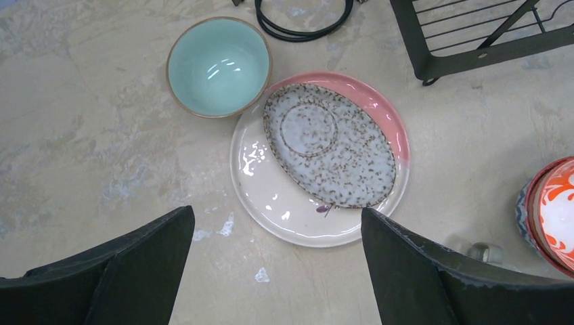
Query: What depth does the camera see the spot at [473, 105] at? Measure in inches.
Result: It's roughly 13.8 inches from the lens.
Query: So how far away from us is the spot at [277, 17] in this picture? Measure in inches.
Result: Around 15.5 inches.
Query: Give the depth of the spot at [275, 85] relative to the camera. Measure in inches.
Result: 14.2 inches from the camera.
